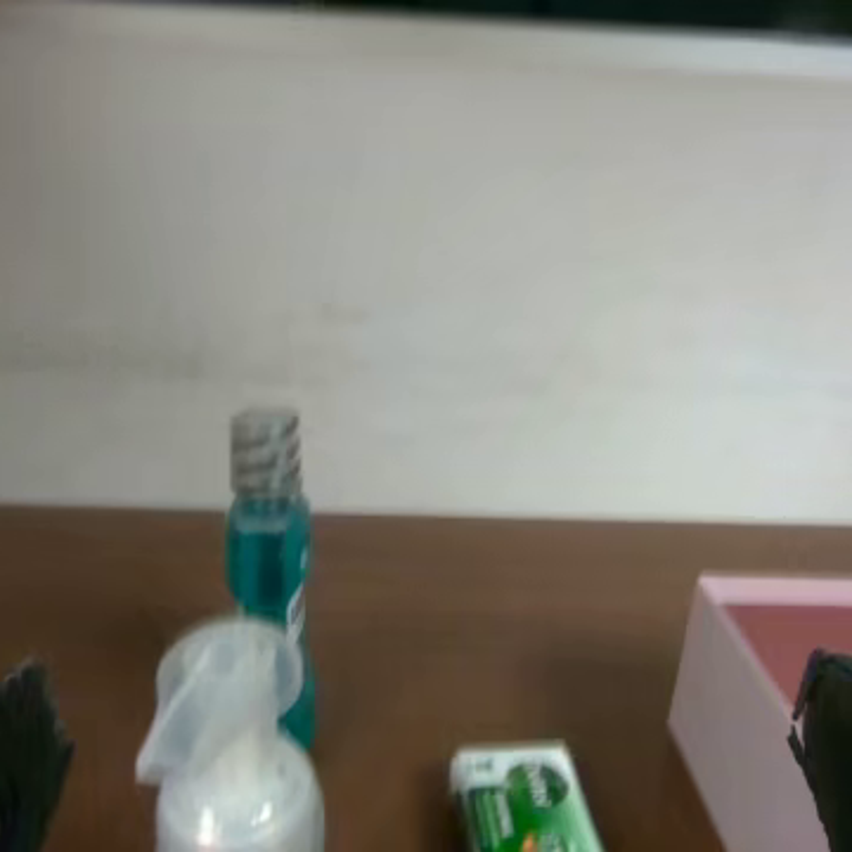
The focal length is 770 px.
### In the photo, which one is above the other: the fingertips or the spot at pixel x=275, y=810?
The fingertips.

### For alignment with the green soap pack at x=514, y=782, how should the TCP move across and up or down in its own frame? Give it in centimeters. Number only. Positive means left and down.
-3.3, 21.8

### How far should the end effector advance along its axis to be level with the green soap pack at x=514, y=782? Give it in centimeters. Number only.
16.5

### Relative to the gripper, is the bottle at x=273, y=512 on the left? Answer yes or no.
Yes.

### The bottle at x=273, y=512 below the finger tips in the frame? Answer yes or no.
No.

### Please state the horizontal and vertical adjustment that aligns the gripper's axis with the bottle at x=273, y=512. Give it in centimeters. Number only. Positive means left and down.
7.4, 11.0

